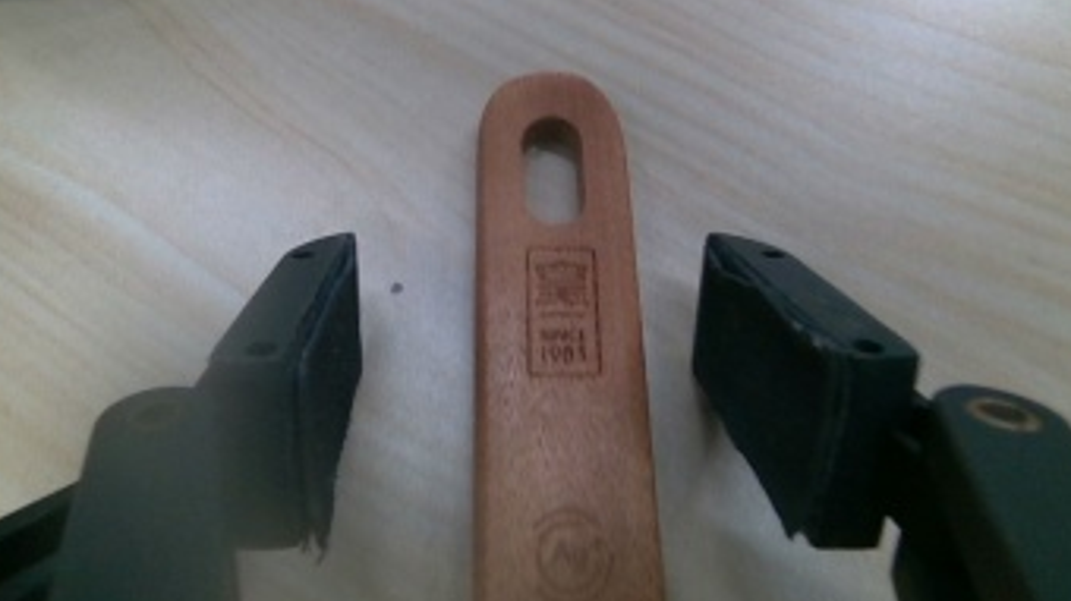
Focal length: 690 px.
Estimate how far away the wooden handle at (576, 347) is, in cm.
9.9
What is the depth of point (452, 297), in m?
0.11
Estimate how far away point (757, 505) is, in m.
0.10
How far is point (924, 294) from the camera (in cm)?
11.2
